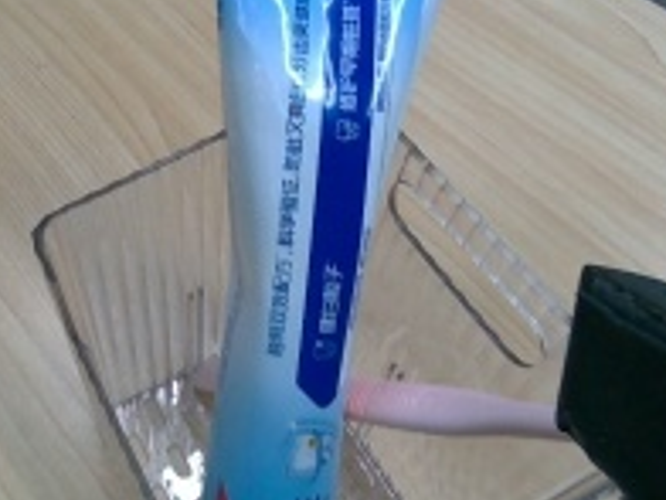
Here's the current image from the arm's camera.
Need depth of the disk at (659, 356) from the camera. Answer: Disk not visible.
